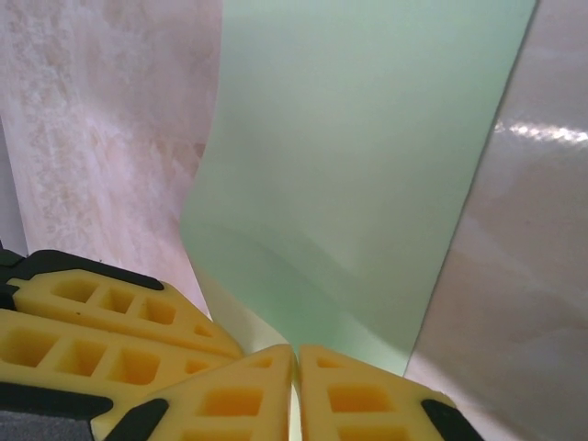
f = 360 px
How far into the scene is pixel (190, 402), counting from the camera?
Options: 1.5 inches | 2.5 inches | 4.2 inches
2.5 inches
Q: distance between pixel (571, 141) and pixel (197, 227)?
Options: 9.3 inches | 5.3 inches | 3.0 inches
5.3 inches
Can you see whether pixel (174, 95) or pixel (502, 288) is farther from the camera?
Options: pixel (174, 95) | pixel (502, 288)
pixel (174, 95)
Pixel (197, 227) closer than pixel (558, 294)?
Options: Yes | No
No
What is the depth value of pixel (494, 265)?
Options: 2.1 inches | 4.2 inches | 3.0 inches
3.0 inches
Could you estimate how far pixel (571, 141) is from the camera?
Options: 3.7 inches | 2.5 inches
2.5 inches
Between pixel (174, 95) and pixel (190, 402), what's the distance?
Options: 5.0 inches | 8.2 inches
5.0 inches
